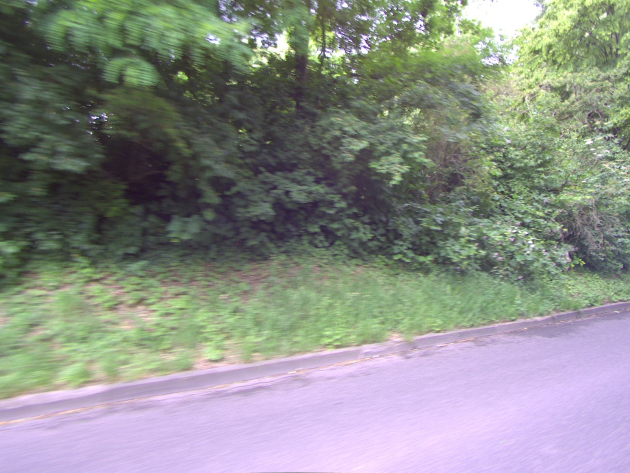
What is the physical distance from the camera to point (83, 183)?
239 inches

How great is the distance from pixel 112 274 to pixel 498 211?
10.7 m

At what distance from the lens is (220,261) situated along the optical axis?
638 centimetres

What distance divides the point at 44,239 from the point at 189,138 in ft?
7.71

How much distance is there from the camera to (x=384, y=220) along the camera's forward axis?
386 inches

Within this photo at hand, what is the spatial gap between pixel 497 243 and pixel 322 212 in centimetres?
458

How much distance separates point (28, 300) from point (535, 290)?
8.93 metres

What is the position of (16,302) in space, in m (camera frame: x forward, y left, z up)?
(4.37, 3.50, -0.75)

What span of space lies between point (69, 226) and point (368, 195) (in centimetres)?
658

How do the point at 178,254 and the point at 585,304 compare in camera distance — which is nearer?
the point at 178,254

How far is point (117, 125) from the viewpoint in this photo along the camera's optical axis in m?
5.74

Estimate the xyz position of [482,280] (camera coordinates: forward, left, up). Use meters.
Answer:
(8.15, -3.43, -0.88)

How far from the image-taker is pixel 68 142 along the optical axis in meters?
4.62

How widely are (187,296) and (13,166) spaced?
3.19 m

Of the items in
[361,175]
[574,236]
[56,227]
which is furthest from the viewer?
[574,236]

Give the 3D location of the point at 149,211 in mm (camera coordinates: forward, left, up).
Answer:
(6655, 2896, 430)

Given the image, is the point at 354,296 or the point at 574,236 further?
the point at 574,236

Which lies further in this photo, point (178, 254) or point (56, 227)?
point (178, 254)

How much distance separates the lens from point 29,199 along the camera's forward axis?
5489 mm

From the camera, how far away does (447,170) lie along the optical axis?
473 inches

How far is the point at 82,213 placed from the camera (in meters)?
5.47

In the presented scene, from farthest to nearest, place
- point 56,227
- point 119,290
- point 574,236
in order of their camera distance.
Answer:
point 574,236
point 56,227
point 119,290

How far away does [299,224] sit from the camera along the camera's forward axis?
7.76 m
